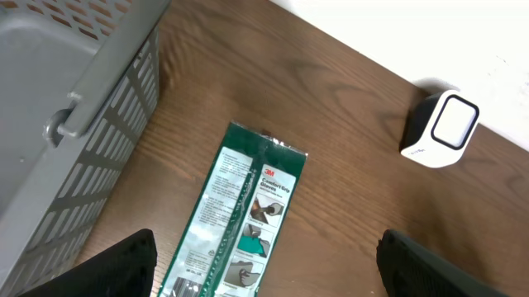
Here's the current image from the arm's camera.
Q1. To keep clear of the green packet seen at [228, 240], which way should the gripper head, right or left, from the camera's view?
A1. right

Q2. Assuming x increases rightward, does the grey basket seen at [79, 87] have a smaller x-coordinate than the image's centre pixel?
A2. yes

